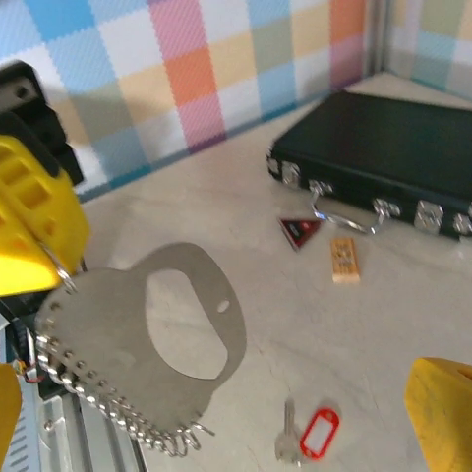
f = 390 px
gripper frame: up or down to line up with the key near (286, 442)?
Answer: down
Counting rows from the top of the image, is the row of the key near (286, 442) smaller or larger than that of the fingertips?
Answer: larger
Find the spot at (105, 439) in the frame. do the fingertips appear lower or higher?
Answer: higher
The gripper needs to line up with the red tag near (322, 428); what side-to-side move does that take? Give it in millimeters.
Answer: right 103 mm
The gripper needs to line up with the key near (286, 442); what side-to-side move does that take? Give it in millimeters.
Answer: right 71 mm
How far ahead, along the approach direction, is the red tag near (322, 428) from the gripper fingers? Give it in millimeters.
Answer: 168 mm
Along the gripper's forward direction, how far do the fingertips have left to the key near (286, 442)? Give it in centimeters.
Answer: 16.0 cm
